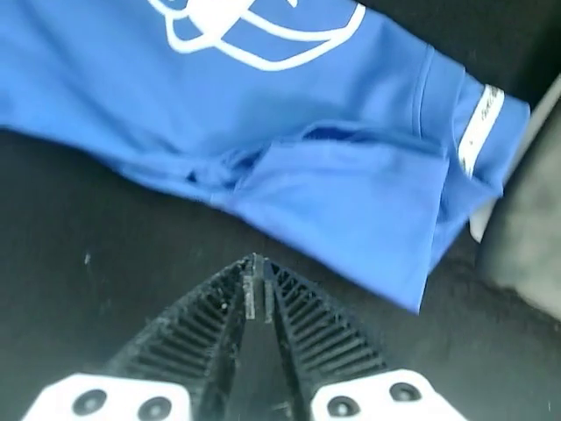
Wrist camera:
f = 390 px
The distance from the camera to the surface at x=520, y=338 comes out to 10.8 inches.
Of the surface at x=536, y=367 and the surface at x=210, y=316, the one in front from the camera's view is the surface at x=210, y=316.
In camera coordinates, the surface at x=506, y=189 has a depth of 9.7 inches.
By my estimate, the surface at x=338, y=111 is 9.3 inches from the camera.
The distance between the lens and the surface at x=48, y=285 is 10.0 inches.
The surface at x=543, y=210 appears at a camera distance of 8.9 inches.
